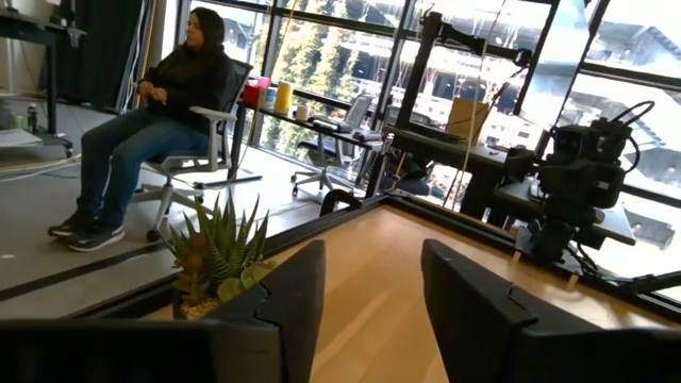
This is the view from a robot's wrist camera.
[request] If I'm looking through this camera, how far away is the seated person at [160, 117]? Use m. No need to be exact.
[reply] The seated person at [160, 117] appears at a camera distance of 1.9 meters.
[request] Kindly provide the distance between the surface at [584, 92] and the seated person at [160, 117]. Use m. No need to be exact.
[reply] In the real scene, the surface at [584, 92] and the seated person at [160, 117] are separated by 2.9 meters, point to point.
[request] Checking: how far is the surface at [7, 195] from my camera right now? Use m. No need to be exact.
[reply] In camera coordinates, the surface at [7, 195] has a depth of 2.1 meters.
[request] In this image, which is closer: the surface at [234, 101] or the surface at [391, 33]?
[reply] From the camera's viewpoint, the closer of the surface at [234, 101] and the surface at [391, 33] is the surface at [234, 101].
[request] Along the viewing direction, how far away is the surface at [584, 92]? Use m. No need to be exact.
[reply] The z-distance from the camera to the surface at [584, 92] is 2.5 meters.
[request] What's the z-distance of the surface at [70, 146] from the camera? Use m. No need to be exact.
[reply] The distance between the lens and the surface at [70, 146] is 2.9 meters.
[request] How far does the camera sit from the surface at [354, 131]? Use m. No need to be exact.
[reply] From the lens, the surface at [354, 131] is about 2.3 meters away.
